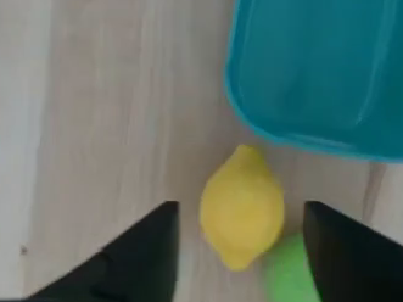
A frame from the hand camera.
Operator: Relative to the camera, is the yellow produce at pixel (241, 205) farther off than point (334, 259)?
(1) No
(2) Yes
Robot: 2
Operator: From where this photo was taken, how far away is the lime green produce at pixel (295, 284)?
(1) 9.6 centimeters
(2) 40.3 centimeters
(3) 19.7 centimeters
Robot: 3
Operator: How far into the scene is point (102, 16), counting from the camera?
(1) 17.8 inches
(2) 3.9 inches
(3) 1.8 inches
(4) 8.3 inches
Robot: 4
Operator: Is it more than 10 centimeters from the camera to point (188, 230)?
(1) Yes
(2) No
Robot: 1
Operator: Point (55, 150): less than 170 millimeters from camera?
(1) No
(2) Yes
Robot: 1
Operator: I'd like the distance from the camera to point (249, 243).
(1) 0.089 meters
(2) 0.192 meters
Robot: 2
